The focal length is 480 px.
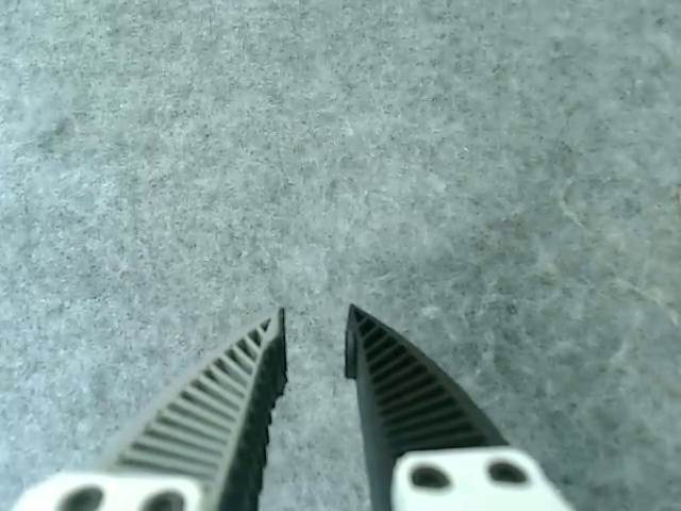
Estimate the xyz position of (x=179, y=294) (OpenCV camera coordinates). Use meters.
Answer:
(-0.067, 0.015, 0.200)

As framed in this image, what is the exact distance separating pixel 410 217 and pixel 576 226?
0.066 m

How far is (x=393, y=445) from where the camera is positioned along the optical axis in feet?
0.276

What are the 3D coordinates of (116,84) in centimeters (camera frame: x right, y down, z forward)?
(-10.2, -7.9, 22.1)

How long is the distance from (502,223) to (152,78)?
0.168 m

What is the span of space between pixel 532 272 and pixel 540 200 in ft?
0.098

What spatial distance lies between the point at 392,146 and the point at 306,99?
0.044m

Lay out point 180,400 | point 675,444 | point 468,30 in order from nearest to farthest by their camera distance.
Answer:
point 180,400 < point 675,444 < point 468,30

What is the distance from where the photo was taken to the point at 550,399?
0.601 ft

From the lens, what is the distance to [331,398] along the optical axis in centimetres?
18.8

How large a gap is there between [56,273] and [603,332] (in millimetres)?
225

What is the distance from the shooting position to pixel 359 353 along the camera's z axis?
0.115 meters

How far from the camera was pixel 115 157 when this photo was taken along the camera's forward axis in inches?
8.42

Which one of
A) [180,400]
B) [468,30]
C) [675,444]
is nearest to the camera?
[180,400]

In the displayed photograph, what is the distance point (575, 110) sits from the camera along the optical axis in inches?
8.04

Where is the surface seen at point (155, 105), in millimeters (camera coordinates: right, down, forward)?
(-83, -68, 217)

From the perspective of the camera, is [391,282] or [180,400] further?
[391,282]

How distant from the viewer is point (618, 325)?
0.612 ft

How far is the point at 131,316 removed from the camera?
0.656 ft

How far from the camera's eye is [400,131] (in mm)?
208

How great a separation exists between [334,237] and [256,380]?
0.107 metres

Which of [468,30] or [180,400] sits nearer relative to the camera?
[180,400]
